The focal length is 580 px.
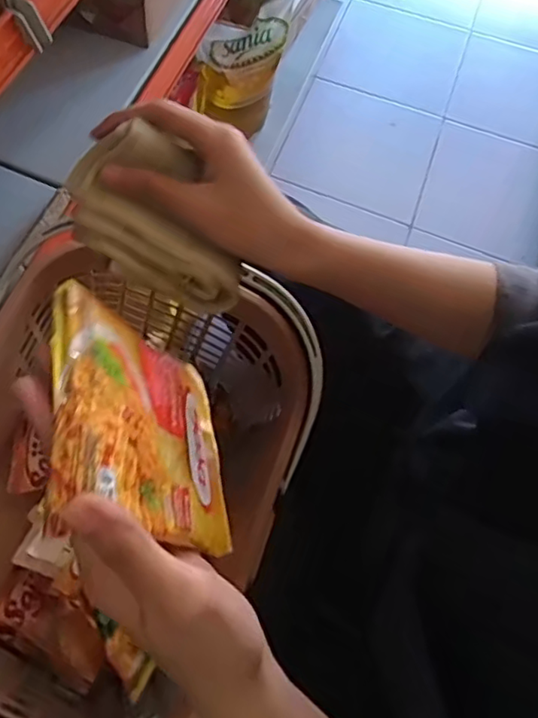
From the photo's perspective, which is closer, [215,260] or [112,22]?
[215,260]

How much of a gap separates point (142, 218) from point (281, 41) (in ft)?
2.49

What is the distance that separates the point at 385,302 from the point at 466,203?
3.811ft

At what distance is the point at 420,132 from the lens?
1.28 meters

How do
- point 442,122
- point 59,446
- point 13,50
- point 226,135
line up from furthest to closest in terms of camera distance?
point 442,122 > point 13,50 > point 226,135 > point 59,446

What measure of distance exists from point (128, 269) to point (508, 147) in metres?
1.22

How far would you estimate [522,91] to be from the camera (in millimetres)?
1295

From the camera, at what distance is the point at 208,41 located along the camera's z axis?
837 mm

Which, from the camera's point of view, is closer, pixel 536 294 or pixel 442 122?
pixel 536 294

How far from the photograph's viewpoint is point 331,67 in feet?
4.40

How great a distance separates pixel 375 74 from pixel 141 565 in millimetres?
1401

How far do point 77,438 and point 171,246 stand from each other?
0.385 ft

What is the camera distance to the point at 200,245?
0.32m

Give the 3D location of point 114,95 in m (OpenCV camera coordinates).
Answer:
(-0.186, -0.317, 0.637)

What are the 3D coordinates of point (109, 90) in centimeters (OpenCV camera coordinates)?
(-19.3, -32.3, 63.4)

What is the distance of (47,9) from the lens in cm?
56.0

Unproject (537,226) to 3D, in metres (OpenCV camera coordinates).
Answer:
(0.619, -0.325, 1.410)

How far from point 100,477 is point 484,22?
1.63 metres

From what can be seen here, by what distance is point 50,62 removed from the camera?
2.007ft

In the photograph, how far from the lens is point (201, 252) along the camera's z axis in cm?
31.8

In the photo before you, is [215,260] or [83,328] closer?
[83,328]

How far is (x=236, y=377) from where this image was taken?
758 mm

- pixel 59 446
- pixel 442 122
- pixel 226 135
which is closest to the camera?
pixel 59 446
